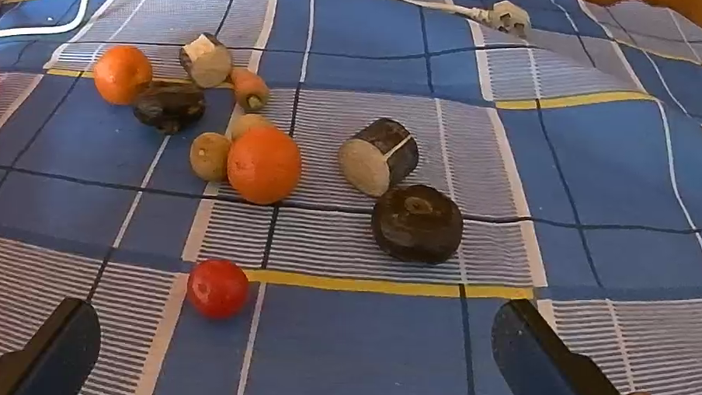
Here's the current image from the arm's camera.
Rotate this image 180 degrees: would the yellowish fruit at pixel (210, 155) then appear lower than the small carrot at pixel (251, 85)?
no

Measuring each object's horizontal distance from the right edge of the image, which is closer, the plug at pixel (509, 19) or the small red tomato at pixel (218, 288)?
the plug

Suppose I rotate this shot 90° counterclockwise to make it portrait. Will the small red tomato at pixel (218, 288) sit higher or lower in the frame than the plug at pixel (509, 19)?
lower

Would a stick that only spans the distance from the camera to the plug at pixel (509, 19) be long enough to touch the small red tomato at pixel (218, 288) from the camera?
yes

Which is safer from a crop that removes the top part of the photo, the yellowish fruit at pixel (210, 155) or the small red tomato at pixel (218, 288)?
the small red tomato

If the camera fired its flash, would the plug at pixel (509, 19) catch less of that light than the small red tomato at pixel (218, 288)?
yes

